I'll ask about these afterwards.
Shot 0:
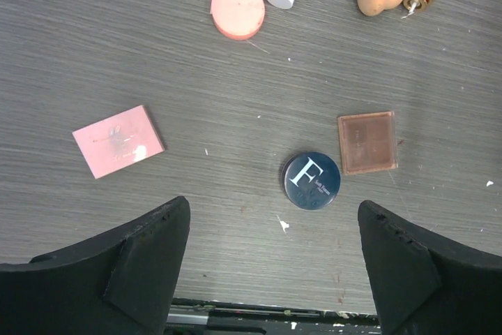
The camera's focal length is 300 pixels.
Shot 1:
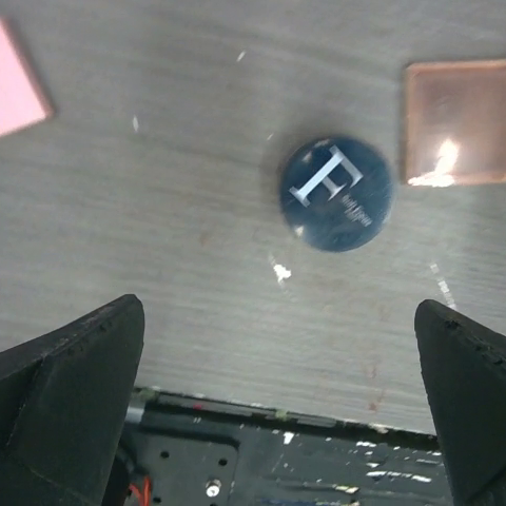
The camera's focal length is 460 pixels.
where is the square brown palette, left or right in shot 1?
right
